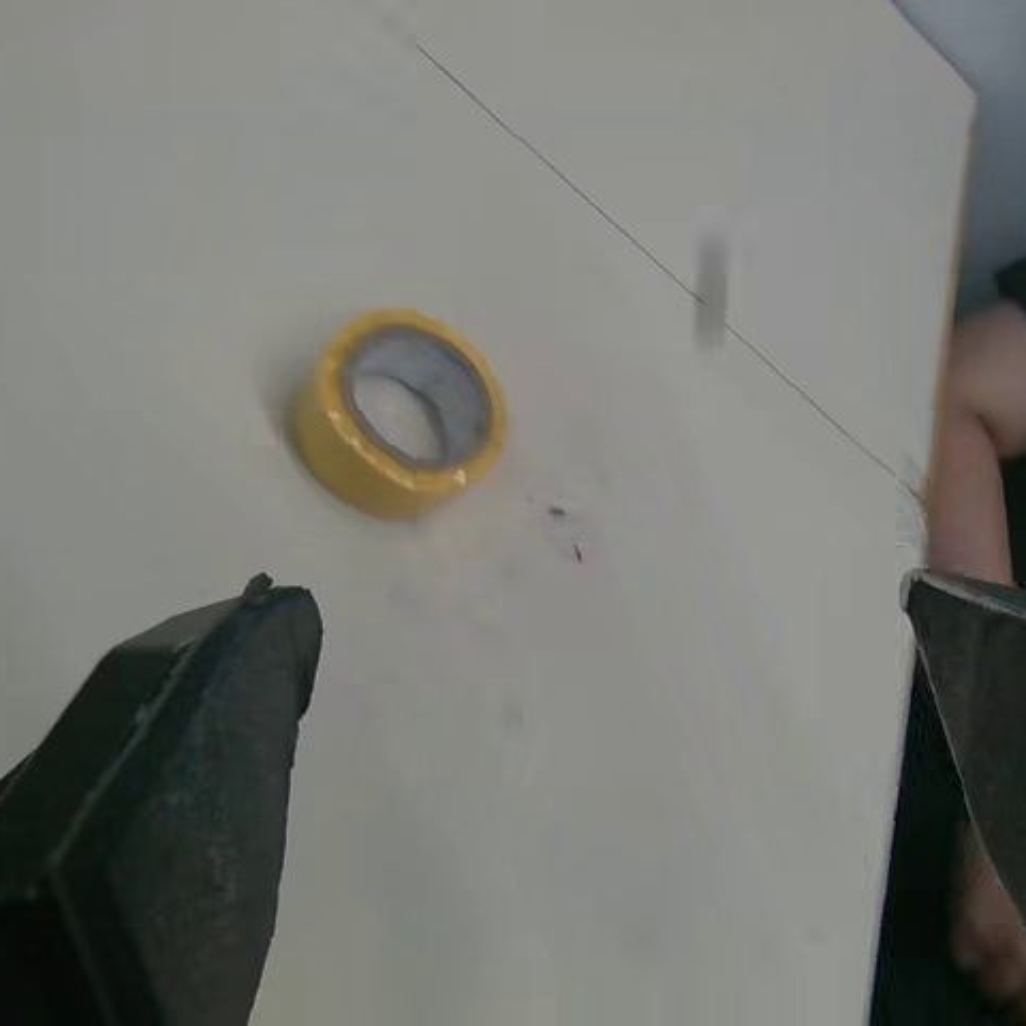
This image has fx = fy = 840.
- What's the grasp width for the yellow tape roll at pixel 400,413 in m? Round it.
- approx. 0.04m
